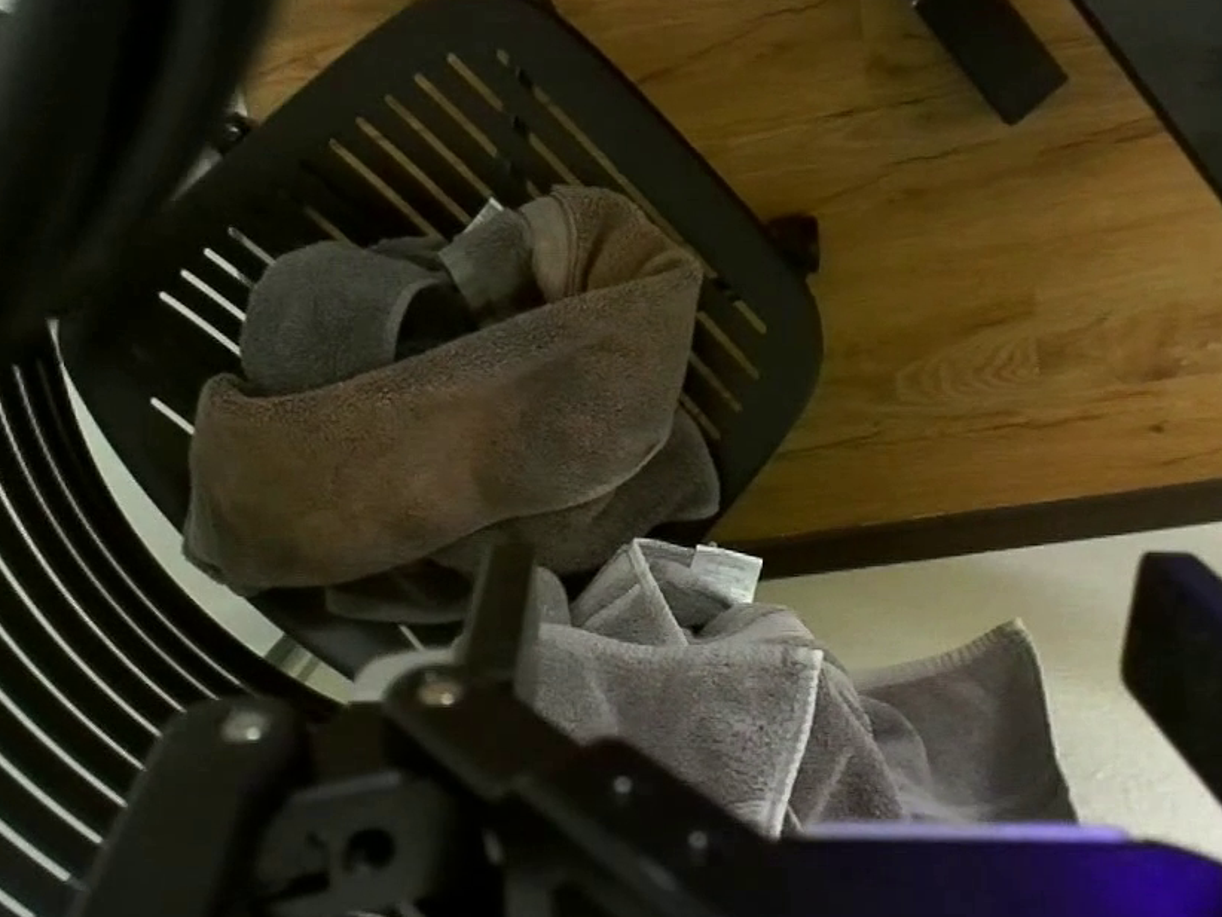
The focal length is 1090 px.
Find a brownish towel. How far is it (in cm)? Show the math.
Position in the image: (516, 433)
Opposite edges: (200, 402), (682, 373)
Apparent span = √((682 − 200)² + (402 − 373)²) = 483 px
True span ≈ 33.5 cm
Depth = focal length × true span / apparent span = 1090 × 33.5 / 483 = 75.6 cm
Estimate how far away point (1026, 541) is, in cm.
123.4
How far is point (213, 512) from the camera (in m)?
0.806
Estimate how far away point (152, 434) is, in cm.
87.1
